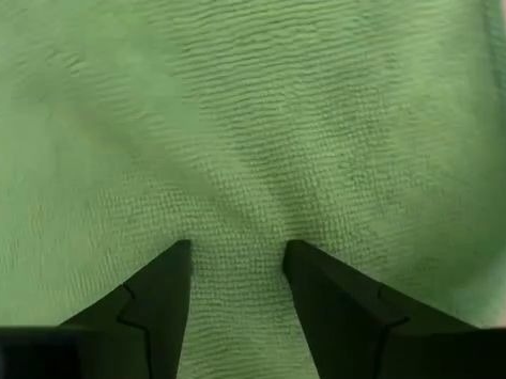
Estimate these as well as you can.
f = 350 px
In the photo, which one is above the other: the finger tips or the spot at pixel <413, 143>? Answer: The spot at pixel <413, 143> appears above the finger tips in the photo.
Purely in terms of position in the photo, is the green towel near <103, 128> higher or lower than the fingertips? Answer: The green towel near <103, 128> is higher in the photo.
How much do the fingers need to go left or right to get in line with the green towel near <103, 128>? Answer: That's 43 millimetres to the left.
